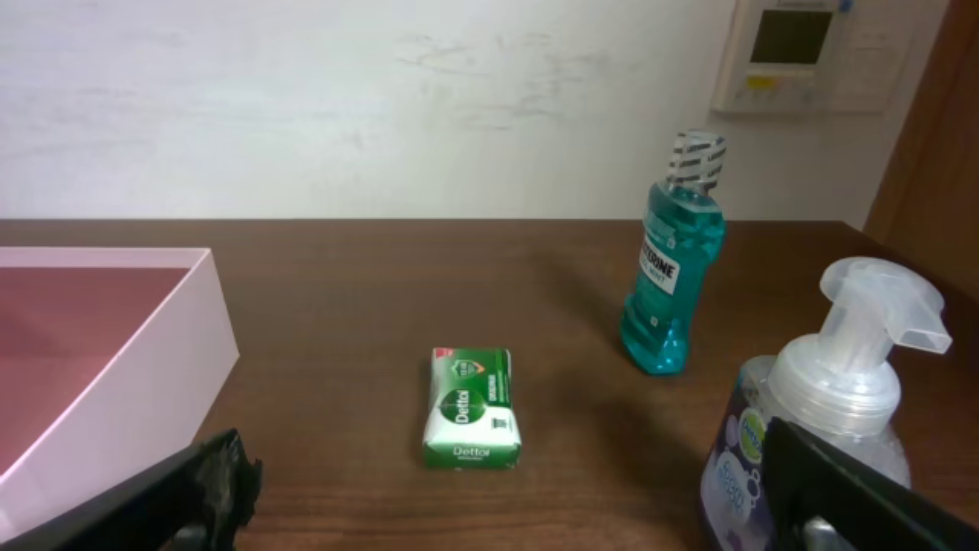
I wonder which is closer to the gripper fingertips, the green soap packet or the pump bottle at pixel x=828, y=387.
the pump bottle
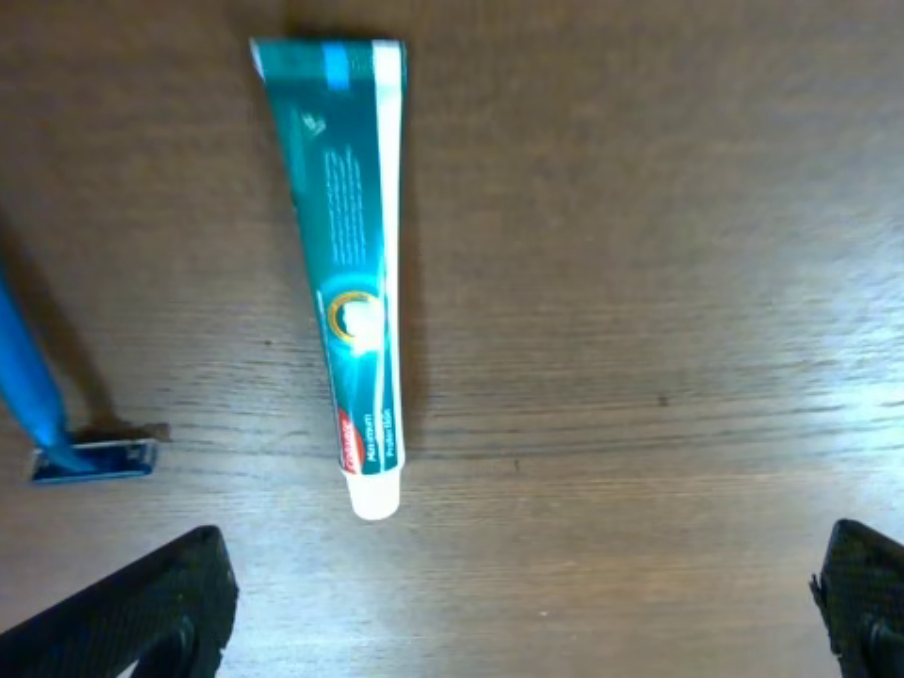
I wonder which is closer to the gripper fingertips, the blue razor or the toothpaste.
the toothpaste
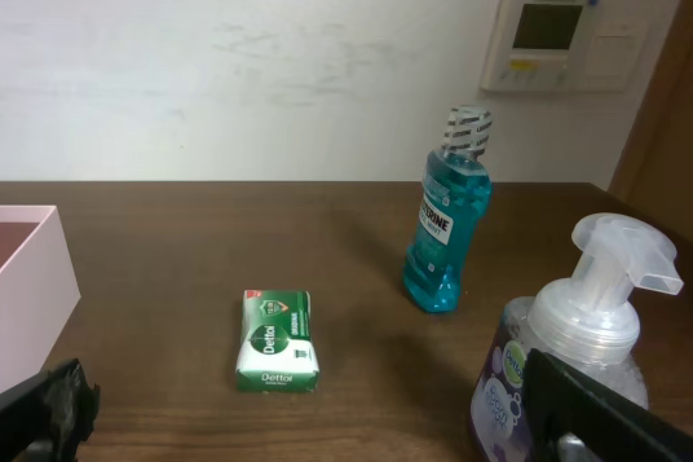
I wonder which is closer to the gripper fingertips, the pump bottle at pixel x=574, y=321 or the teal mouthwash bottle at pixel x=457, y=181.
the pump bottle
